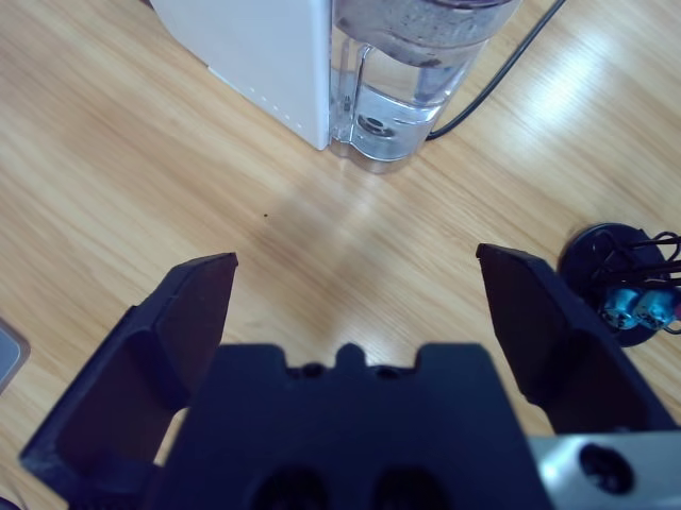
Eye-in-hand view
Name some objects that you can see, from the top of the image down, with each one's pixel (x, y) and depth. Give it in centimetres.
- black power cable: [528, 39]; 30.2 cm
- white coffee machine: [367, 81]; 17.8 cm
- black capsule holder stand: [600, 257]; 27.6 cm
- blue coffee capsule: [617, 309]; 24.2 cm
- blue coffee capsule: [654, 310]; 21.1 cm

